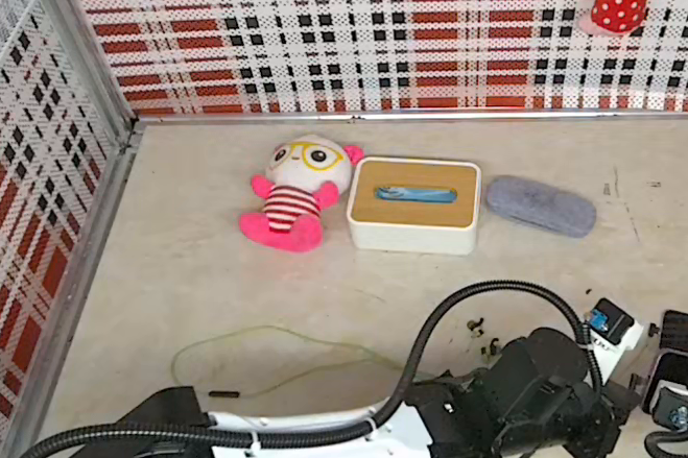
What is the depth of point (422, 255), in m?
1.070
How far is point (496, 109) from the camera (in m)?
1.287
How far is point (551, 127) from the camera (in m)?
1.282
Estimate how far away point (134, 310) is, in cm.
103.4
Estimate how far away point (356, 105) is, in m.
1.287
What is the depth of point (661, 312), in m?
1.007
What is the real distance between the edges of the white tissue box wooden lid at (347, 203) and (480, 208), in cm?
18.4
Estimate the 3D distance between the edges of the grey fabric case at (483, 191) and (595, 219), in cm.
16.3
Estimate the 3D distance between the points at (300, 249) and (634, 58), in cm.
60.3
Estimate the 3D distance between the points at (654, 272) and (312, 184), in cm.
48.7
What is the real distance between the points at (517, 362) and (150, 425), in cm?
27.2
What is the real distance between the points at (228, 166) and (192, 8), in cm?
24.0
